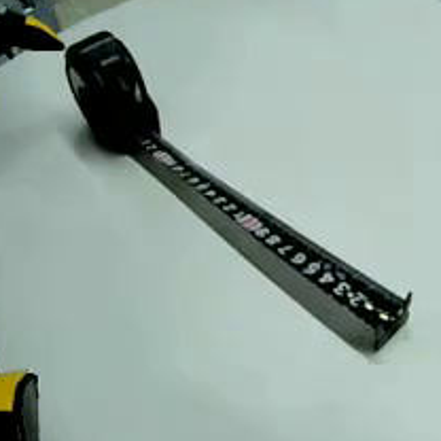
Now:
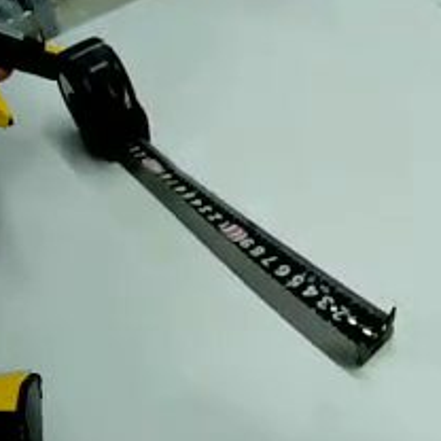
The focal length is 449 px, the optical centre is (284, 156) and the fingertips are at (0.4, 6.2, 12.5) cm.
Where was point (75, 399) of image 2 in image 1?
[75, 397]
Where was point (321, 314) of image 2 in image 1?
[338, 300]
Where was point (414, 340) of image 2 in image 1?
[428, 327]
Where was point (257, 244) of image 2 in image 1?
[272, 233]
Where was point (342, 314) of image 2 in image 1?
[359, 300]
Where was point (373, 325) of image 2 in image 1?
[389, 310]
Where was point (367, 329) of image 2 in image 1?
[384, 314]
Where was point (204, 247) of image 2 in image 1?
[218, 236]
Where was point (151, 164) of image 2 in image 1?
[162, 156]
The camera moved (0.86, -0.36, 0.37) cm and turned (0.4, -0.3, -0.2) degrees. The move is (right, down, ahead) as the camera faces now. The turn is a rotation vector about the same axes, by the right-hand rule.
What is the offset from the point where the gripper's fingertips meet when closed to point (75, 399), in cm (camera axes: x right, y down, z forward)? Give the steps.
In image 1: (75, 397)
Lens distortion: too large to triangulate
Estimated depth ≈ 17.8 cm
Right of the camera ≈ -10.2 cm
Down from the camera ≈ 11.8 cm
Offset = (right, down, depth) - fingertips = (-10.2, 11.8, 17.8) - (0.4, 6.2, 12.5) = (-10.6, 5.6, 5.3) cm
If I closed now, would that point be between the fingertips? no
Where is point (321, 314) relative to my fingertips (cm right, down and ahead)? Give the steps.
In image 1: (338, 300)
Lens distortion: small
With the camera's turn undone = (338, 300) rotated by (-0.4, 0.3, 0.2) degrees = (340, 304)
Disparity in x = 340 - 321 = 19 px
Pixels from centre = 340 - 284 = 56 px
Depth = (focal length × move right - pixels from centre × move ahead) / disparity = (449 × 0.86 - 56 × 0.37) / 19 = (386.14 - 20.72) / 19 = 365.42 / 19 = 19.2 cm
Right of the camera ≈ 1.6 cm
Down from the camera ≈ 7.1 cm
Offset = (right, down, depth) - fingertips = (1.6, 7.1, 19.2) - (0.4, 6.2, 12.5) = (1.2, 0.9, 6.7) cm
If I closed now, would that point be between the fingertips? no
